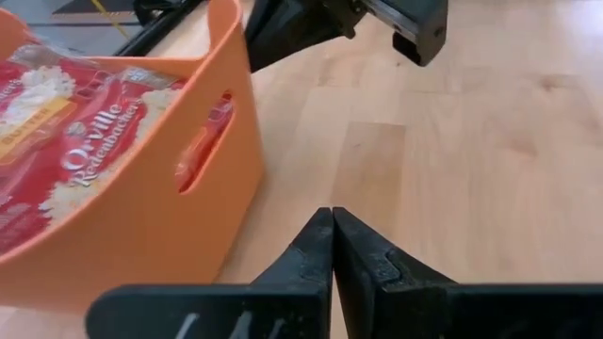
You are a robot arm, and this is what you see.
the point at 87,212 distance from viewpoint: 9.1 centimeters
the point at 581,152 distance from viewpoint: 21.5 centimeters
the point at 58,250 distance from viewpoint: 8.7 centimeters
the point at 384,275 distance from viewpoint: 6.1 centimeters
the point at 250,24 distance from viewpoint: 20.6 centimeters
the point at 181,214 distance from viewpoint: 13.7 centimeters
